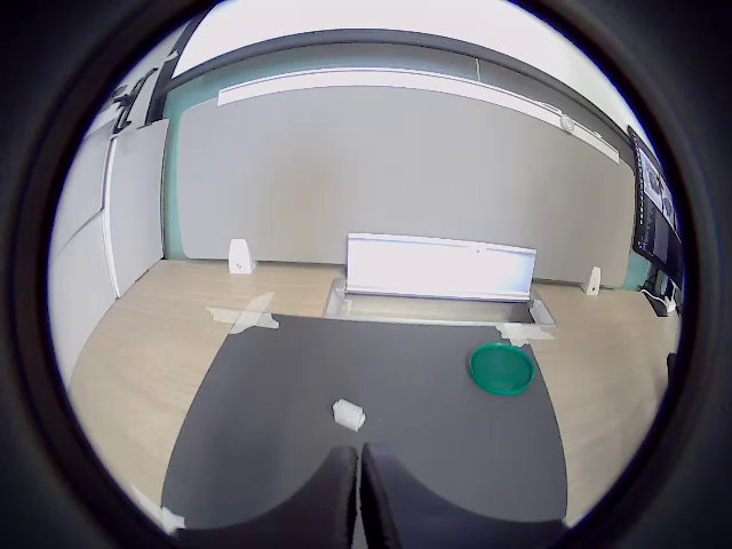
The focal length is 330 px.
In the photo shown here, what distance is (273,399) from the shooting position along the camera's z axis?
0.970ft

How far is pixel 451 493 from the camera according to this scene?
0.197 meters

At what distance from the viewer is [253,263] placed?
54.4 cm

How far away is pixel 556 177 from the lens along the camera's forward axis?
0.408 metres

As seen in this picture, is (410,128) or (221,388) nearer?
(221,388)

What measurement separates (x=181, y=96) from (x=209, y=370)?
572 millimetres

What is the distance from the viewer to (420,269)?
495 mm

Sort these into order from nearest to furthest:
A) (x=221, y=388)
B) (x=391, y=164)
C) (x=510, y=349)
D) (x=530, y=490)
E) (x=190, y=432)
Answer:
(x=530, y=490) < (x=190, y=432) < (x=221, y=388) < (x=510, y=349) < (x=391, y=164)

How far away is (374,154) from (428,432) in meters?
0.369

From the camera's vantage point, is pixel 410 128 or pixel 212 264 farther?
pixel 212 264

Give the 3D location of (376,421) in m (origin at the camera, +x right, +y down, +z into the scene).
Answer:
(0.007, 0.129, 0.278)

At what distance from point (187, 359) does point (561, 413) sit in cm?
45.1

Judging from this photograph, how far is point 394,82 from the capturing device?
36.9 centimetres

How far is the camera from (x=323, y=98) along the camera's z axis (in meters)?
0.394

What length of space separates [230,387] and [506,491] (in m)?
0.303

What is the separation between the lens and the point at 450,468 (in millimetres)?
223

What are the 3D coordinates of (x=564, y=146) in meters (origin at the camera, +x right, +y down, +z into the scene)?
(0.327, -0.230, 0.374)

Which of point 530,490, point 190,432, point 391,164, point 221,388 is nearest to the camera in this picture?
point 530,490

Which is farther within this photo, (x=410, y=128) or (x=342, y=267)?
(x=342, y=267)

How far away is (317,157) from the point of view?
444 millimetres

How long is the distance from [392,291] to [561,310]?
290 millimetres

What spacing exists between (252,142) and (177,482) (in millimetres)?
497

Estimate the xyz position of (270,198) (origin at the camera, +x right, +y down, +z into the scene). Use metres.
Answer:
(-0.158, -0.136, 0.483)
